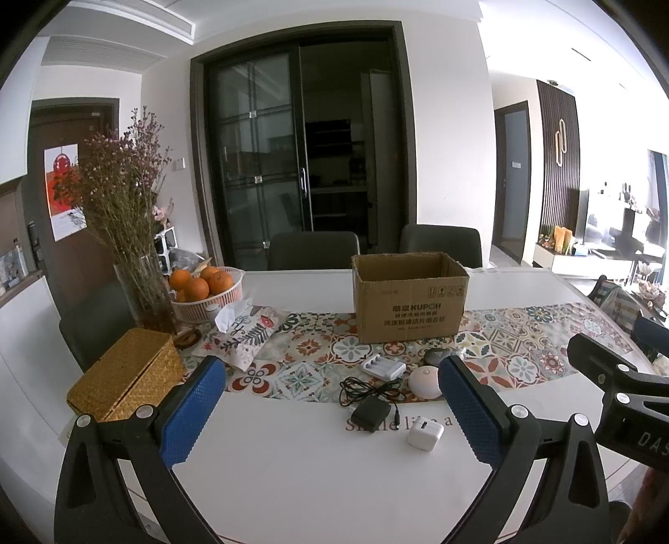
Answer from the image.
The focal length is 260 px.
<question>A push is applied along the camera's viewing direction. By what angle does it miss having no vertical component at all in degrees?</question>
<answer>24</answer>
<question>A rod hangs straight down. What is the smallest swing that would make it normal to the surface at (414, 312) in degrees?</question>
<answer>87</answer>
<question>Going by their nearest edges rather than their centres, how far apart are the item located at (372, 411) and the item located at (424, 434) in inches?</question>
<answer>1.9</answer>
